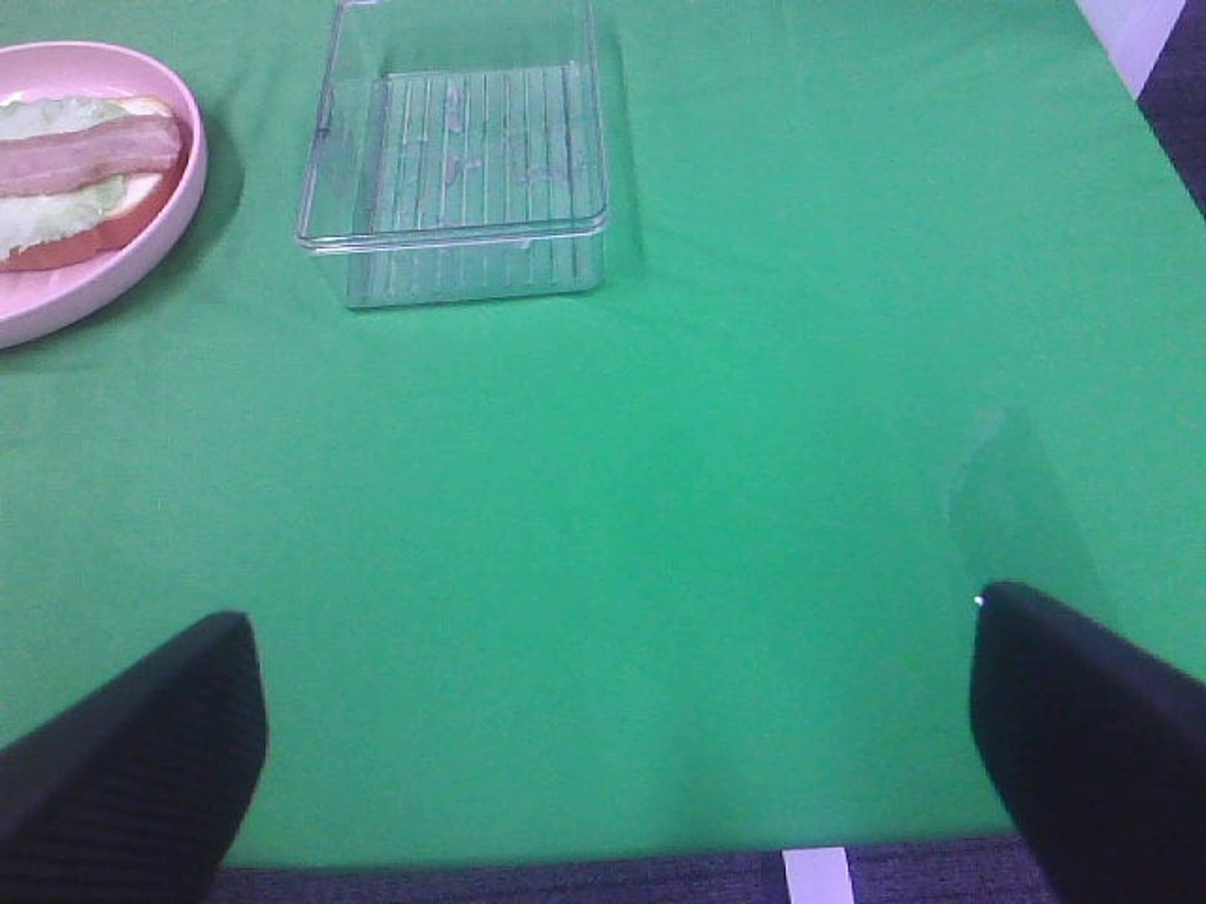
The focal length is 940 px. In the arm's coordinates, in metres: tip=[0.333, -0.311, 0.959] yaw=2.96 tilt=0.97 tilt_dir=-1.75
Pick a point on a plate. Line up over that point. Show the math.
Plate: pixel (40, 300)
Spot straight below the gripper: below the picture
Error right in the picture ~ -0.233 m
Error up in the picture ~ 0.230 m
Picture right, in the arm's axes = (cos(yaw), sin(yaw)) = (cos(2.96), sin(2.96)) = (-0.984, 0.181)
Picture up, in the arm's axes = (-sin(yaw), cos(yaw)) = (-0.181, -0.984)
Move = error right * picture right + error up * picture up = -0.233 * (-0.984, 0.181) + 0.230 * (-0.181, -0.984) = (0.188, -0.268) m
Goal = tip + move = (0.333, -0.311) + (0.188, -0.268) = (0.521, -0.579) m
Length of the move = sqrt(0.188**2 + (-0.268)**2) = 0.327 m
Already lined up (within 0.02 m)? 0.327 >= 0.02, so no
